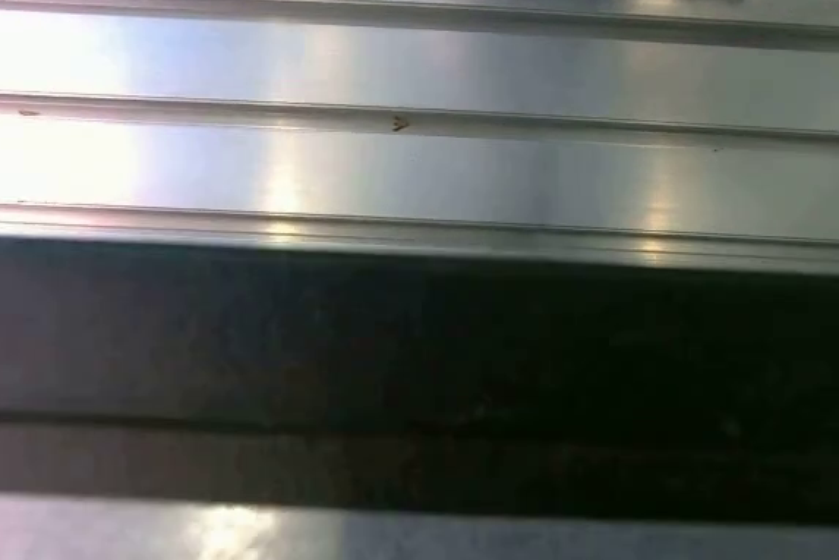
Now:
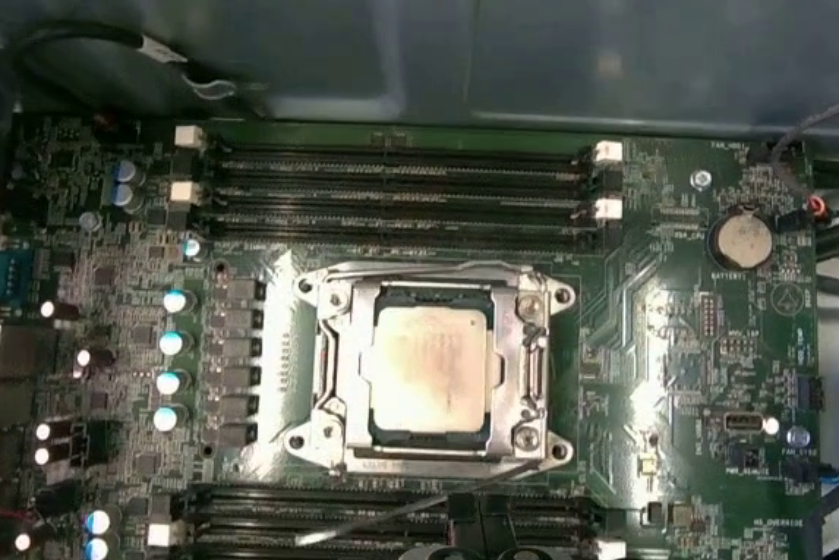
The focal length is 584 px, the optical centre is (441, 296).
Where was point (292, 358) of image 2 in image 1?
out of view
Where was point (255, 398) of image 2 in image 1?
out of view
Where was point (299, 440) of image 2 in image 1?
out of view
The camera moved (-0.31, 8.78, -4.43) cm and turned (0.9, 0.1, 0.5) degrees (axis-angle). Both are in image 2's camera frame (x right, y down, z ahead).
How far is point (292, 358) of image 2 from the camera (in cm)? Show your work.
In image 1: out of view, so can't triangulate
Depth: about 21.0 cm
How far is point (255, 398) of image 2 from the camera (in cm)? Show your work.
In image 1: out of view, so can't triangulate
Depth: about 20.7 cm
